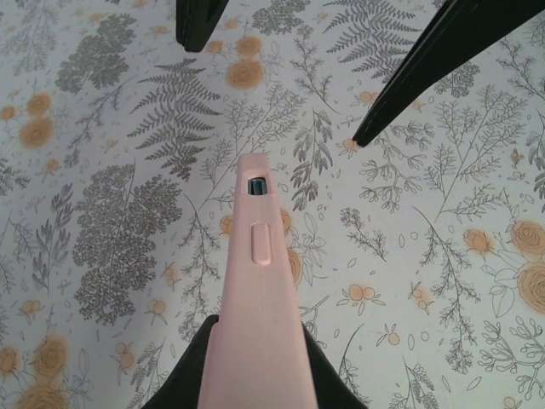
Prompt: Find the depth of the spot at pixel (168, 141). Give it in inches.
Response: 14.5 in.

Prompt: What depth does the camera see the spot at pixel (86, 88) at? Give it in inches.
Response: 16.0 in.

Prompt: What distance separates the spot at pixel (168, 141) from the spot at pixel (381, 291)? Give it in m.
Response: 0.245 m.

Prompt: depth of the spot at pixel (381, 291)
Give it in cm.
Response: 29.8 cm.

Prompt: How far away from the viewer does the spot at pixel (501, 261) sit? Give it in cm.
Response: 30.2 cm.

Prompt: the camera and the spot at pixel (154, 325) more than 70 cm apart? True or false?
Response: False.

